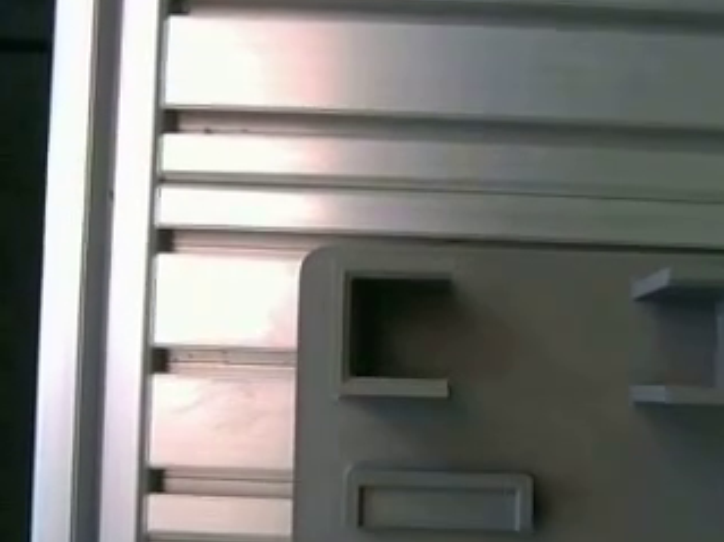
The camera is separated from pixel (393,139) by 307 mm.
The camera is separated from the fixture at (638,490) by 280 mm.
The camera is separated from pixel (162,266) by 305 mm.
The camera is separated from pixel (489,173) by 303 mm.
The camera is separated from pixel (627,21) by 308 mm.
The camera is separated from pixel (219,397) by 299 mm.
